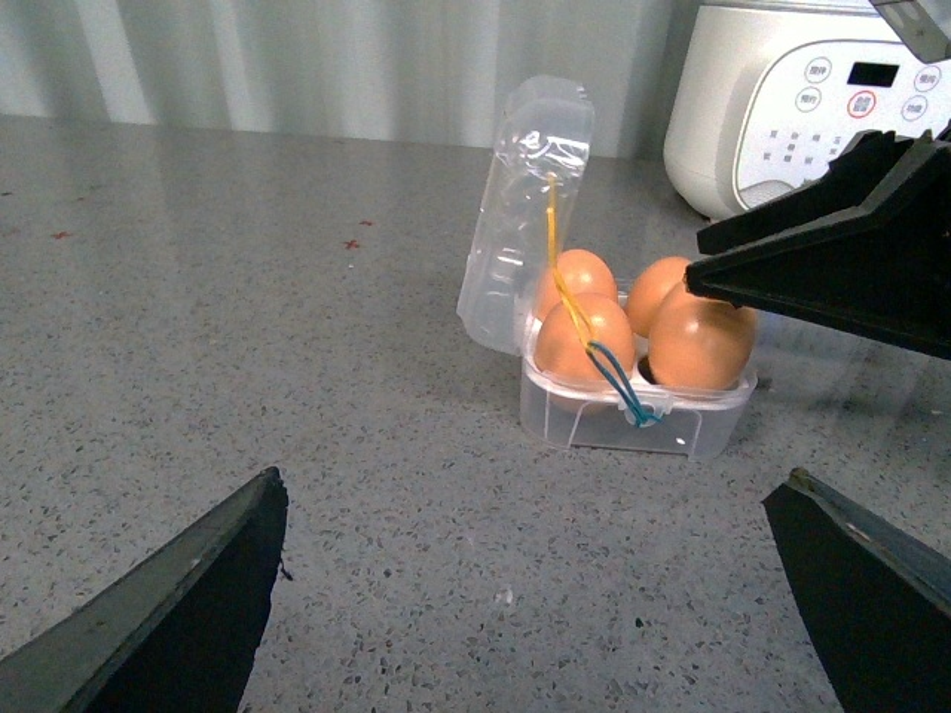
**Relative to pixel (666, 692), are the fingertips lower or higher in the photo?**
The fingertips are higher in the photo.

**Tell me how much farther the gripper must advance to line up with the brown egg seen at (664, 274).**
About 18.6 centimeters, forward only.

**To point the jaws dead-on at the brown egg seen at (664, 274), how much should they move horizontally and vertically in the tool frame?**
Shift 8.1 centimeters right and 3.3 centimeters down.

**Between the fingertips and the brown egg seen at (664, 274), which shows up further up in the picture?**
The brown egg seen at (664, 274) is further up in the picture.

